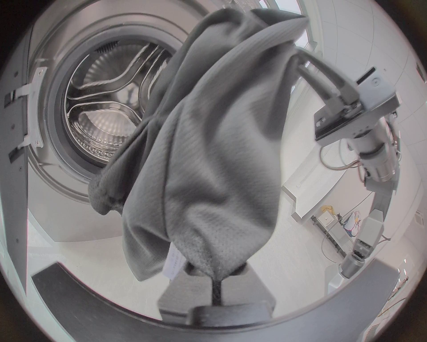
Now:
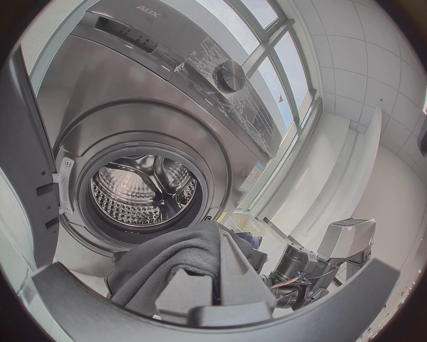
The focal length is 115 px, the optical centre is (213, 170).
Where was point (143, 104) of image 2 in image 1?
out of view
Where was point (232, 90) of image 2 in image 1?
out of view
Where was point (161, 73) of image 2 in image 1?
out of view
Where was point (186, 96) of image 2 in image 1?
out of view
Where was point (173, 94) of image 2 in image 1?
out of view
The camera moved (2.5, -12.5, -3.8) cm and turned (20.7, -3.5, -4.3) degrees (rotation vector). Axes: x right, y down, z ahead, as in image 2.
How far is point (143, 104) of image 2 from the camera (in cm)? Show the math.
Same point in image 1: out of view, so can't triangulate
Depth by eye ≈ 14.8 cm
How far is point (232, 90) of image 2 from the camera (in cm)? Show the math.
Same point in image 1: out of view, so can't triangulate
Depth by eye ≈ 19.1 cm
